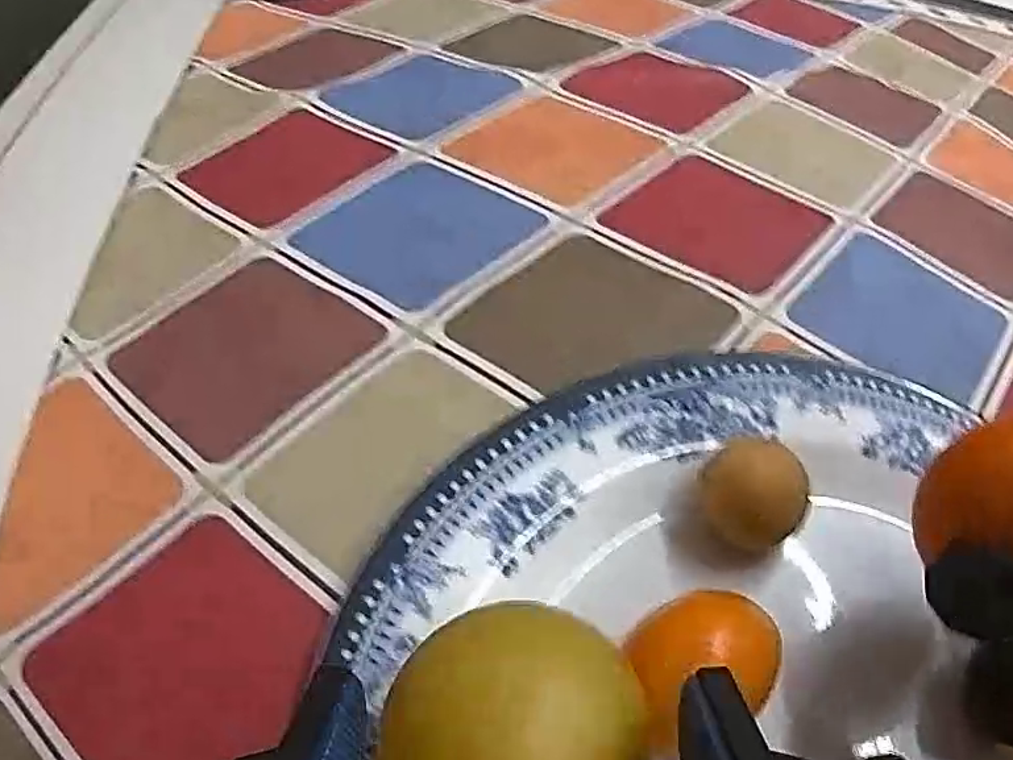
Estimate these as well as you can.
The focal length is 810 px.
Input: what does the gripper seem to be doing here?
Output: probably picking up or placing round fruit
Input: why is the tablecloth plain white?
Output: it isn't, it has colourful checks
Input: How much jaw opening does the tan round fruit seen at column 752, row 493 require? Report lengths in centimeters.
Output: 2.6 cm, roughly.
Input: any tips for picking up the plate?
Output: hold it level by the rim
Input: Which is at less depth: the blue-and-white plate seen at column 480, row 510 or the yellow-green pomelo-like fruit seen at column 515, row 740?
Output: It looks like the yellow-green pomelo-like fruit is nearer.
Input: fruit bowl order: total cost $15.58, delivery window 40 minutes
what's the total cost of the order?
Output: $15.58
